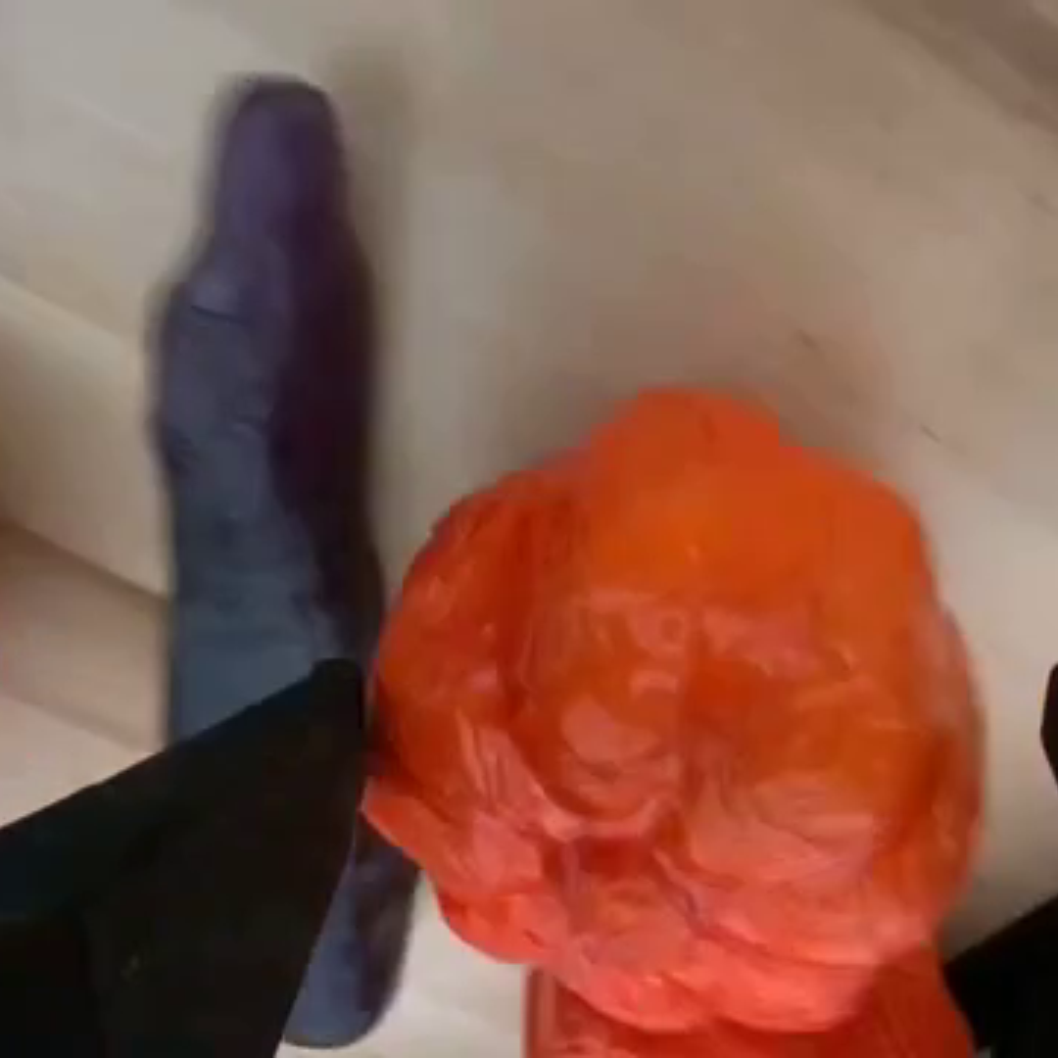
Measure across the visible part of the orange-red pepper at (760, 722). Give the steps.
True span ≈ 6.4 cm
Endpoints: (374, 722), (980, 722)
Span in pixels = 980 - 374 = 606 px
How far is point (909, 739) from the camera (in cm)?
9.0
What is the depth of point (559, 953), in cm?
10.2
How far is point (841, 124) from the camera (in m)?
0.102
